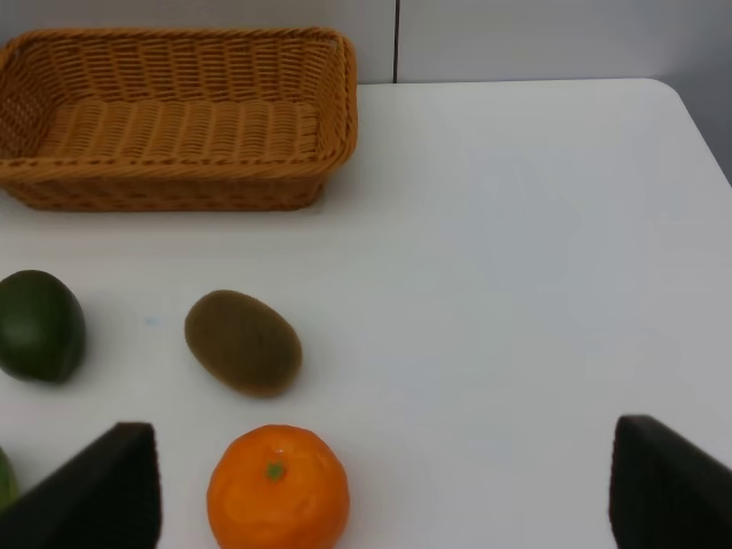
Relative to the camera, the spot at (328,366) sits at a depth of 0.448 metres.
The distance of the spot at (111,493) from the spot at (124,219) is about 0.474 metres.
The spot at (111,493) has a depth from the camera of 0.097 metres.
